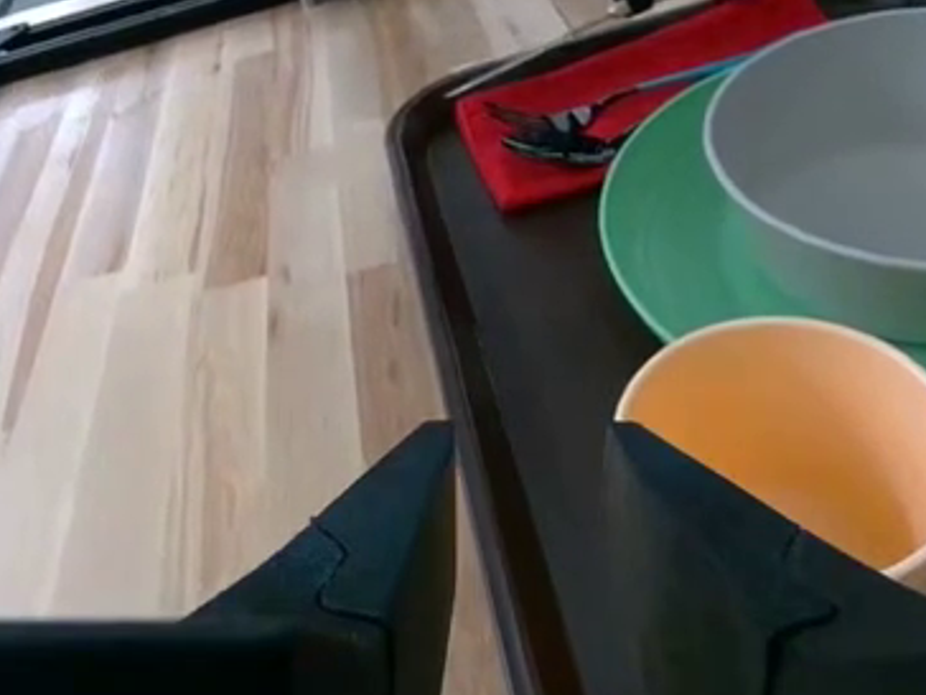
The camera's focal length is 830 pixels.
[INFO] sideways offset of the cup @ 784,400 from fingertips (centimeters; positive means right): 9
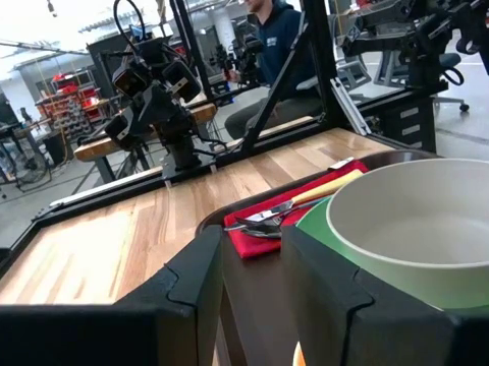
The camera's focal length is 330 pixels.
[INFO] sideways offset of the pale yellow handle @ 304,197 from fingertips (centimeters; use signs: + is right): 10
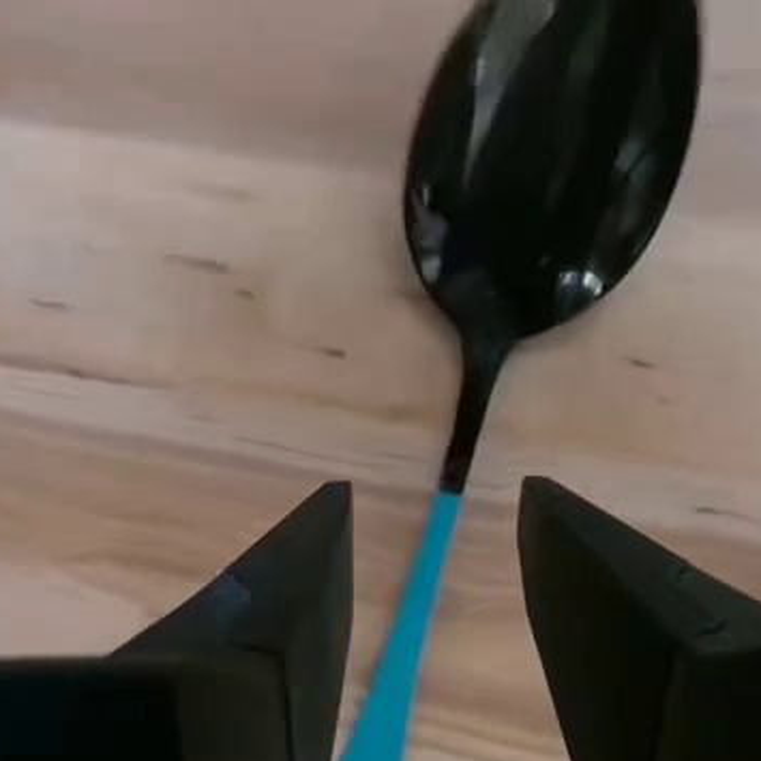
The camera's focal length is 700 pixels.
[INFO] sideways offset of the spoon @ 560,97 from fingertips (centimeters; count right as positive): 2
